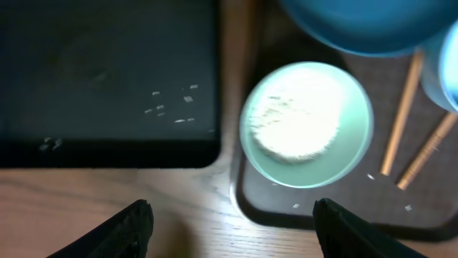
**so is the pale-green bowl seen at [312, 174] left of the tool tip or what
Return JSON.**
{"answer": false}

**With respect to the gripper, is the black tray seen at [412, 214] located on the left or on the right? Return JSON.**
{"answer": "right"}

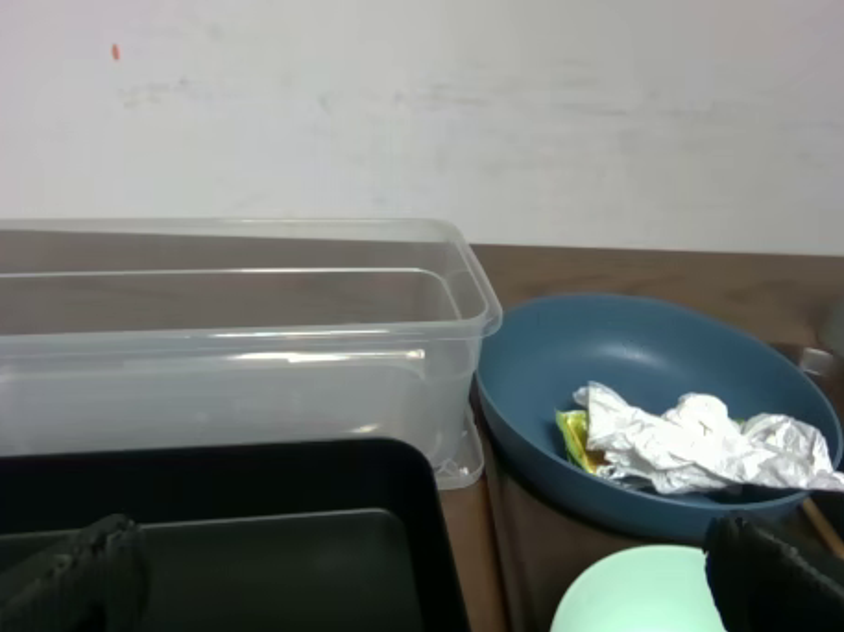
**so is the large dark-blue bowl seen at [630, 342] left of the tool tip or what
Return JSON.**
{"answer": false}

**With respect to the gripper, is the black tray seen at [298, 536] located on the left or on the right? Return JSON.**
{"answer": "left"}

